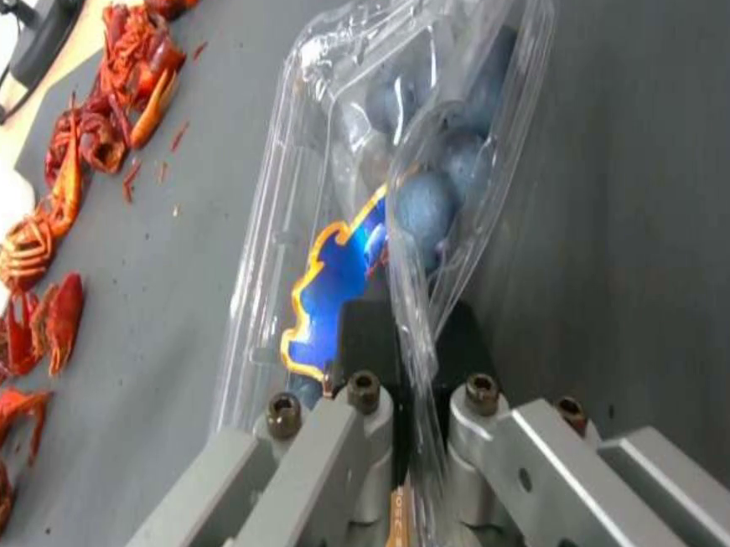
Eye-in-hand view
**Question:** Compute the depth of pixel (103, 228) in camera coordinates.
**Answer:** It's roughly 0.306 metres from the lens.

**Question:** Guess how far pixel (49, 367) is from the lens.
**Answer:** It's 0.265 metres away.

**Question:** Please estimate how far pixel (464, 143) lies from pixel (623, 425).
**Answer:** Straight line: 0.072 metres.

